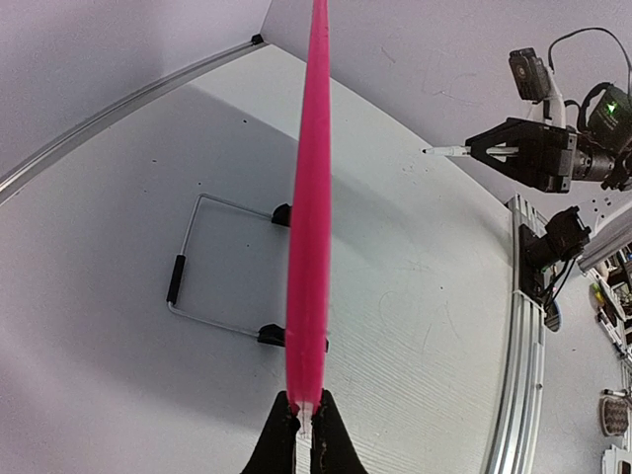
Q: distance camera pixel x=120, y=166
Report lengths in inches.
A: 15.2 in
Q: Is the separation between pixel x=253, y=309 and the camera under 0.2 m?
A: No
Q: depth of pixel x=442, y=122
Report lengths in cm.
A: 69.6 cm
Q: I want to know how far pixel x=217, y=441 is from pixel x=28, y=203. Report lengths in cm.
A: 34.3 cm
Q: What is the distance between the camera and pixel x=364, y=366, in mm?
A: 363 mm
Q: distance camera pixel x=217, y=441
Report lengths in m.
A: 0.266 m
